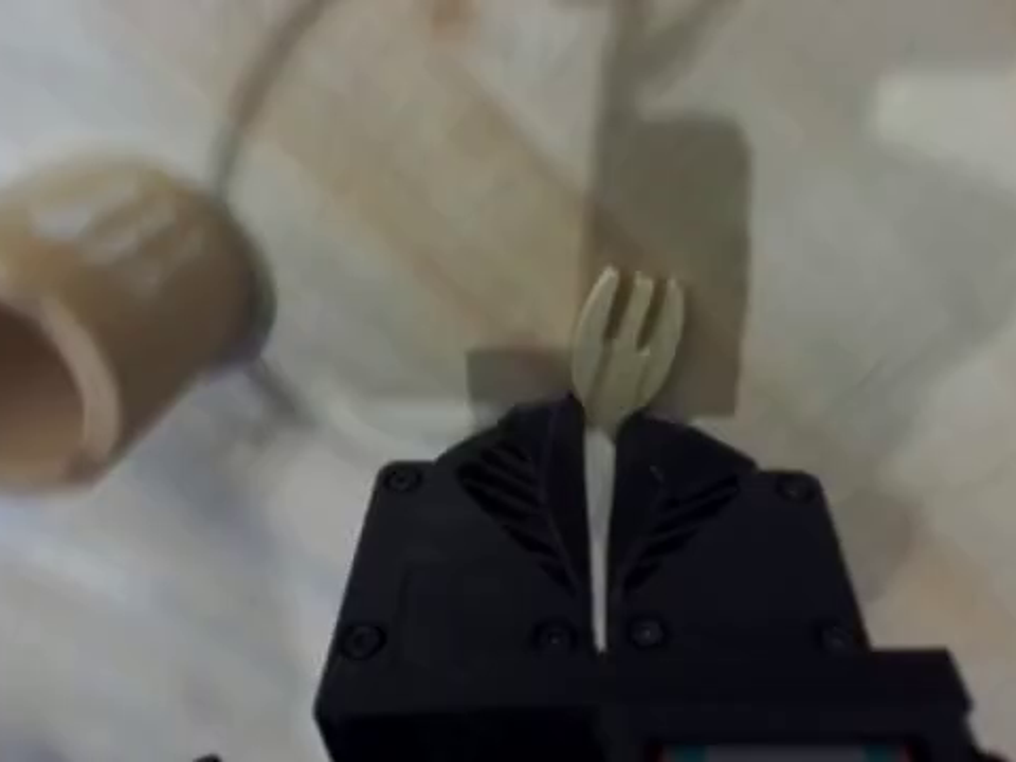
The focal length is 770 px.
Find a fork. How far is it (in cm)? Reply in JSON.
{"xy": [621, 365], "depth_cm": 20.3}
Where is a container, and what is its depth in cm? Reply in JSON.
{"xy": [66, 318], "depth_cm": 13.4}
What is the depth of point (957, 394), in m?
0.199
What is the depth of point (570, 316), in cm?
19.4
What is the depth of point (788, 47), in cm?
16.0
